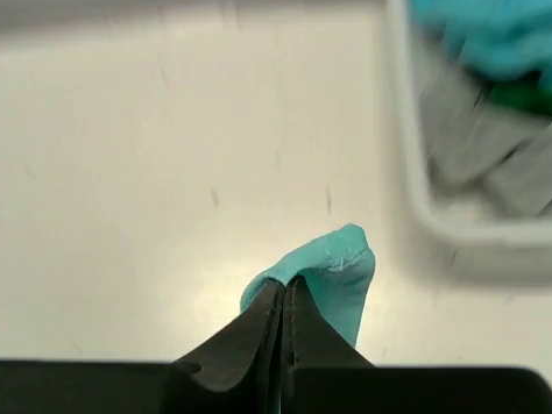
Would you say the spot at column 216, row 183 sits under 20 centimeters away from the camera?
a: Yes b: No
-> b
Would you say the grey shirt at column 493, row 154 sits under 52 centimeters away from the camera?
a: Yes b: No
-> a
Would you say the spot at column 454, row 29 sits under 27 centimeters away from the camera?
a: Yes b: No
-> b
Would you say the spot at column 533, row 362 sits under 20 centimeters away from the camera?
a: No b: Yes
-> a
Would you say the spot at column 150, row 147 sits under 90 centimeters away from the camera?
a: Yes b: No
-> a
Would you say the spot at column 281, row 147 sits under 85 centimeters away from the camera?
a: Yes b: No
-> a
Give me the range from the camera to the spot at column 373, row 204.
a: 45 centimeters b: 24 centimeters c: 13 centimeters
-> a
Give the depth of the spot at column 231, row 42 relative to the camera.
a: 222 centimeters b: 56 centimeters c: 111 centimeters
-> b
